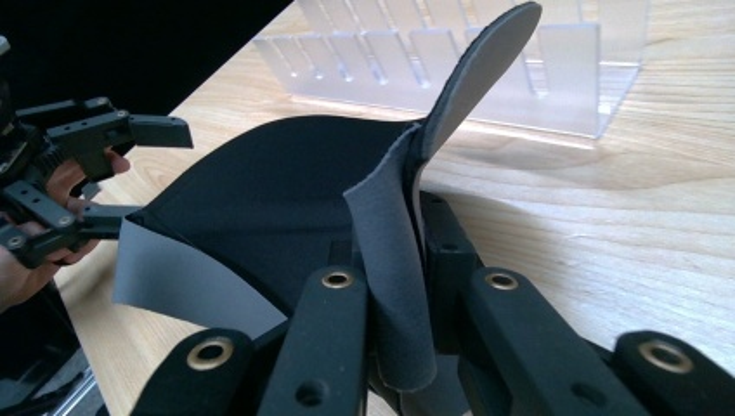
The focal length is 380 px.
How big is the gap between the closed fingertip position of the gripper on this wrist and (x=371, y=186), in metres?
0.041

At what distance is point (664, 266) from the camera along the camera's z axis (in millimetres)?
150

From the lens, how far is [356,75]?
28.7cm

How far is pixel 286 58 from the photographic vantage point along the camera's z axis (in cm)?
32.7

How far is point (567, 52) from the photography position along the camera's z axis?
0.556 feet

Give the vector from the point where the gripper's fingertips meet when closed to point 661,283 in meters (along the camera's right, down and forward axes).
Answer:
(0.109, 0.026, 0.036)

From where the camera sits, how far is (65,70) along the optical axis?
673mm

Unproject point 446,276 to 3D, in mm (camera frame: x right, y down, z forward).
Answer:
(17, 14, 77)

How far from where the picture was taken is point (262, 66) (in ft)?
1.553

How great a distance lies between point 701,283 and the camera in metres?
0.141

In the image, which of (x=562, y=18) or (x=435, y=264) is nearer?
(x=435, y=264)

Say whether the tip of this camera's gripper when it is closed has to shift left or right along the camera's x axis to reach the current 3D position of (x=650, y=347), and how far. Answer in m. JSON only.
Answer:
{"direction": "right", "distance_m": 0.035}

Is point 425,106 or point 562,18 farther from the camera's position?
point 425,106

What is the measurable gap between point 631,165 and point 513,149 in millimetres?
58

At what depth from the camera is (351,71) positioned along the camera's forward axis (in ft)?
0.942

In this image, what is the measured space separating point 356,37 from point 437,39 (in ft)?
0.217

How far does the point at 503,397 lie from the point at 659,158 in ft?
0.574

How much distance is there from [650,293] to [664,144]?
81mm

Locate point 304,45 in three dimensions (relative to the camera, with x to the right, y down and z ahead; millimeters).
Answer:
(-47, -130, 297)

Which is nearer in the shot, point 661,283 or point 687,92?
point 661,283

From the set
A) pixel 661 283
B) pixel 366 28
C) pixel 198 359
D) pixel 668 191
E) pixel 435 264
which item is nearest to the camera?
pixel 198 359

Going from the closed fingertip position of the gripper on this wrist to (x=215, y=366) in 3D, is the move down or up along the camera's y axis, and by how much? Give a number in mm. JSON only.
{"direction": "down", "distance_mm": 20}

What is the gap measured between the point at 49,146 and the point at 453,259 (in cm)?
29.7

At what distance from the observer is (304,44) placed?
296mm

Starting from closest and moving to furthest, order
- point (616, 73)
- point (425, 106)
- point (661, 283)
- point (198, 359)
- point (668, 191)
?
point (198, 359) < point (661, 283) < point (668, 191) < point (616, 73) < point (425, 106)

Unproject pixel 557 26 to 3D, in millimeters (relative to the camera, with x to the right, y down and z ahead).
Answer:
(86, -80, 164)

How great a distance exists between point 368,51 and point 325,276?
0.216m
